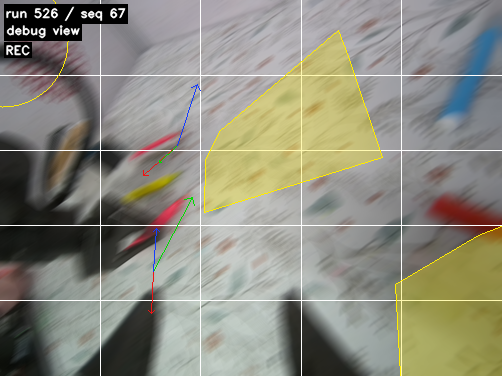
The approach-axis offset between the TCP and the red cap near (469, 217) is 6 cm.
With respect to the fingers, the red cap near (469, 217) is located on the right.
